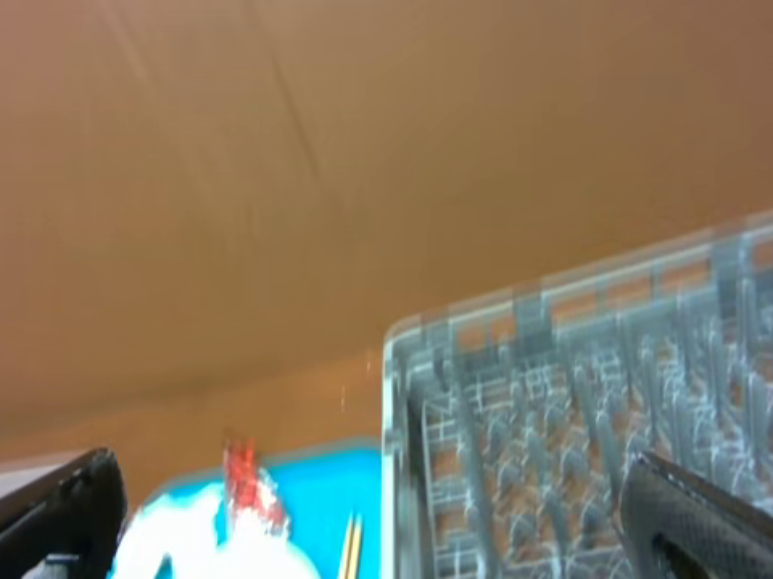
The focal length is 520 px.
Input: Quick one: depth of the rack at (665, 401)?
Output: 450 mm
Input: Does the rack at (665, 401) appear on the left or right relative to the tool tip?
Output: right
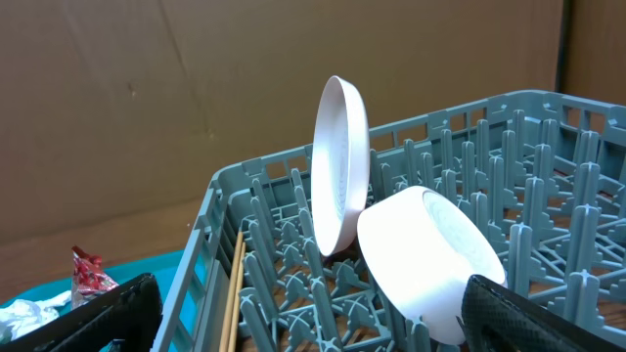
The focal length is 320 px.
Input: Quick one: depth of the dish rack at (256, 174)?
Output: 462 mm
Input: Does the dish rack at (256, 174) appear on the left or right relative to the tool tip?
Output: left
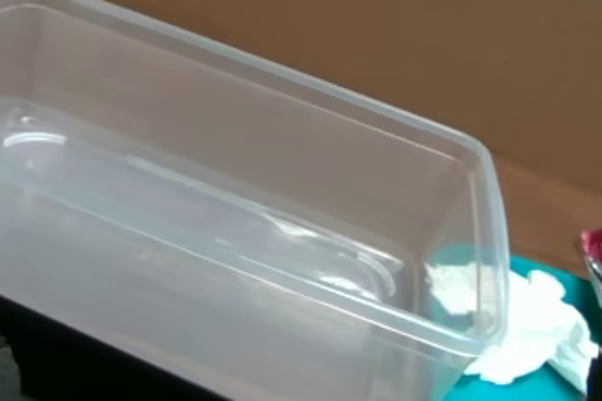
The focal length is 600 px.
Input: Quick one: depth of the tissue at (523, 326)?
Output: 347 mm
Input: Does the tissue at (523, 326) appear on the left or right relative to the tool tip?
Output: right
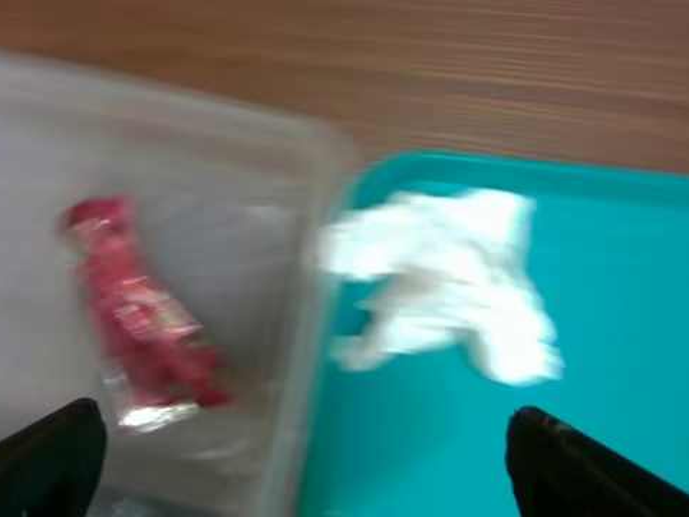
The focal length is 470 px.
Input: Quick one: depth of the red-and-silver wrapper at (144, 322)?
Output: 263 mm
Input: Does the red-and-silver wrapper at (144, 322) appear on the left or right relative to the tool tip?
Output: left
